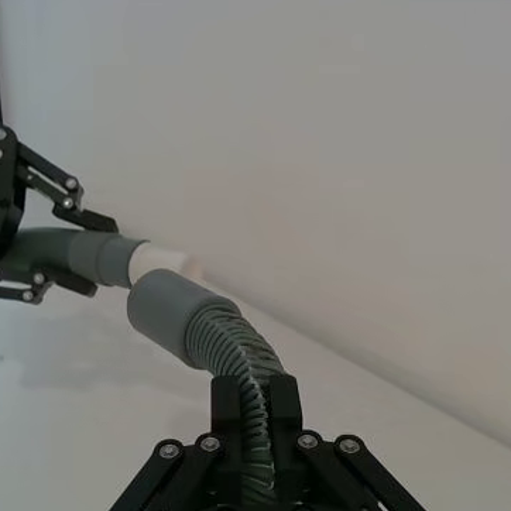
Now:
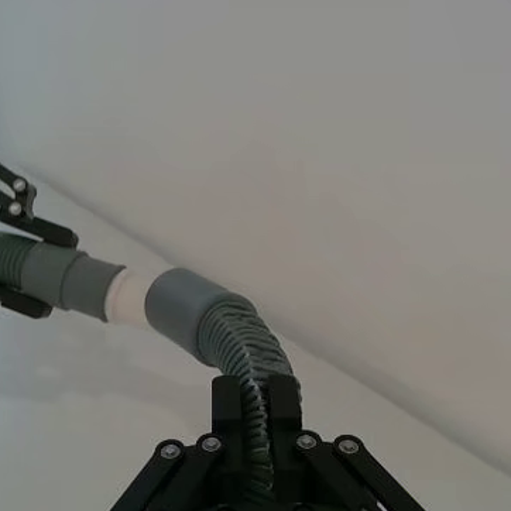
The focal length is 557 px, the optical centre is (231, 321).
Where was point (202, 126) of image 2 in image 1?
[214, 143]
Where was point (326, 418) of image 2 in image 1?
[332, 405]
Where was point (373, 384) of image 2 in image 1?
[378, 371]
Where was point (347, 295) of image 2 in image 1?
[351, 289]
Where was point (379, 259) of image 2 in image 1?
[377, 253]
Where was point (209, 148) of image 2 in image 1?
[221, 163]
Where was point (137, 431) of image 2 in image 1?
[165, 412]
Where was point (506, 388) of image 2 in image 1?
[498, 365]
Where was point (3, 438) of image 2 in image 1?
[45, 420]
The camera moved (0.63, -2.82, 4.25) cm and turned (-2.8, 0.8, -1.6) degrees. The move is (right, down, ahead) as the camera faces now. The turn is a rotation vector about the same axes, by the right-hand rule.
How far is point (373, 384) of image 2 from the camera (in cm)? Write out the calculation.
In image 1: (378, 371)
Lens distortion: small
With the camera's turn undone = (378, 371) rotated by (2.8, -0.8, 1.6) degrees = (368, 347)
Parallax in y = 347 - 384 = -37 px
Pixels from centre = 347 - 321 = 26 px
Depth = (focal length * move down - pixels from centre * move ahead) / parallax = (557 * (-2.82) - 26 * 4.25) / (-37) = (-1570.74 - 110.5) / (-37) = -1681.24 / (-37) = 45.4 cm
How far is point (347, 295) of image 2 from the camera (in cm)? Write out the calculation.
In image 1: (351, 289)
Lens distortion: small
With the camera's turn undone = (351, 289) rotated by (2.8, -0.8, 1.6) degrees = (345, 265)
Parallax in y = 265 - 295 = -30 px
Pixels from centre = 265 - 321 = -56 px
Depth = (focal length * move down - pixels from centre * move ahead) / parallax = (557 * (-2.82) - (-56) * 4.25) / (-30) = (-1570.74 - (-238)) / (-30) = -1332.74 / (-30) = 44.4 cm
